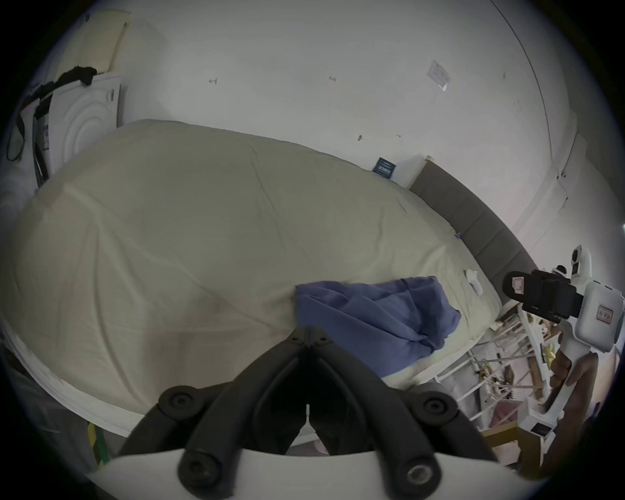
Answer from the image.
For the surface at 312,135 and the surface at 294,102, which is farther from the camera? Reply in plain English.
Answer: Depth comparison of the surface at 312,135 and the surface at 294,102: the farther is the surface at 312,135.
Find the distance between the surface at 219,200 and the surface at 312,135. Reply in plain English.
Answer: The distance of the surface at 219,200 from the surface at 312,135 is about 0.908m.
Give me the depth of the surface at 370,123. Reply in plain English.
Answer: The surface at 370,123 sits 0.990m from the camera.
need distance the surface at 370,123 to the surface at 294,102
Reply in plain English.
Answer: The surface at 294,102 lies at a distance from the surface at 370,123 of about 0.513m.
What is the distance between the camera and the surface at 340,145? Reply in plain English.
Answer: From where the picture was taken, the surface at 340,145 is about 1.078m away.
